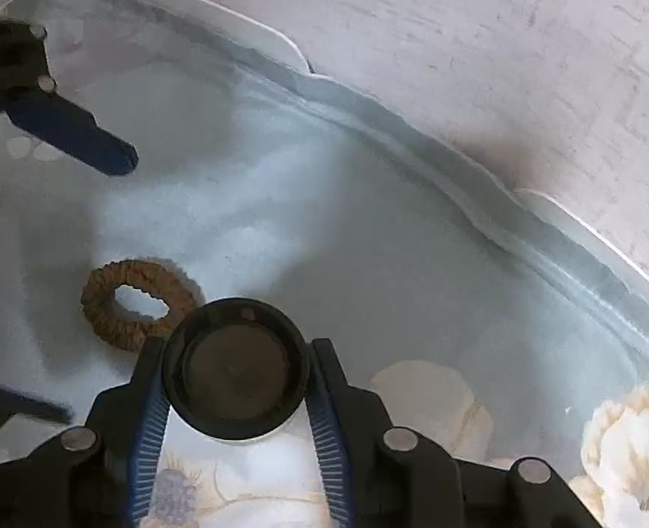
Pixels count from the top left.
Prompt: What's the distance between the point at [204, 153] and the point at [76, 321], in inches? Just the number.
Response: 3.8

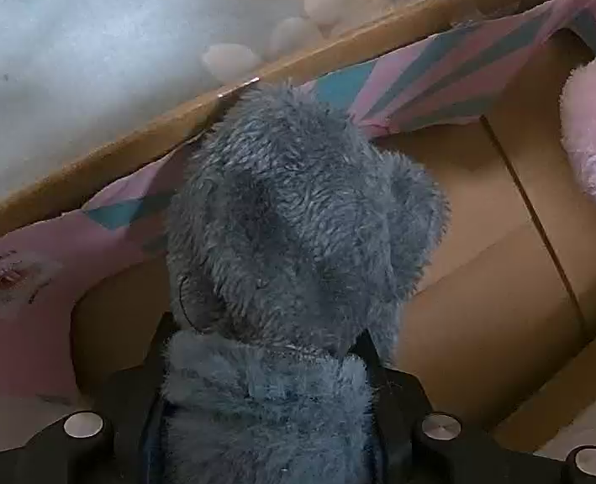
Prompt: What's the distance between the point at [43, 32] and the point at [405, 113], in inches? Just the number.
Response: 7.0

